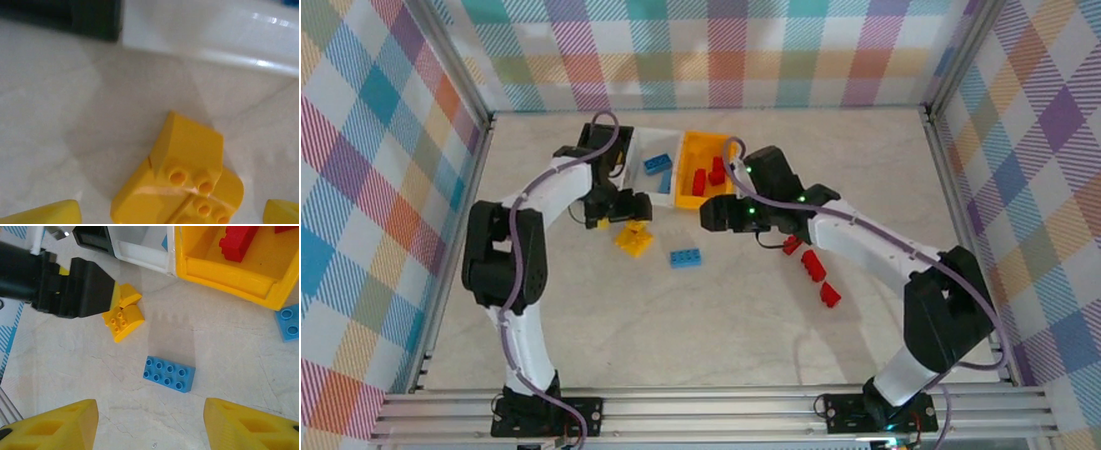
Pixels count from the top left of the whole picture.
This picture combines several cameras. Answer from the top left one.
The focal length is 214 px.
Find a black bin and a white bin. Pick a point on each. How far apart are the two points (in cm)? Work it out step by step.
Black bin: at (59, 16), depth ≈ 7.0 cm
White bin: at (233, 37), depth ≈ 7.8 cm
Difference in the image plane ≈ 6.0 cm
Depth difference = 7.8 - 7.0 = 0.8 cm
Distance = √(difference in the image plane² + depth difference²) = √(6.0² + 0.8²) = 6.1 cm
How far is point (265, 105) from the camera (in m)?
0.13
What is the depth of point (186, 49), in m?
0.08
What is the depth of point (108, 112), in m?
0.12
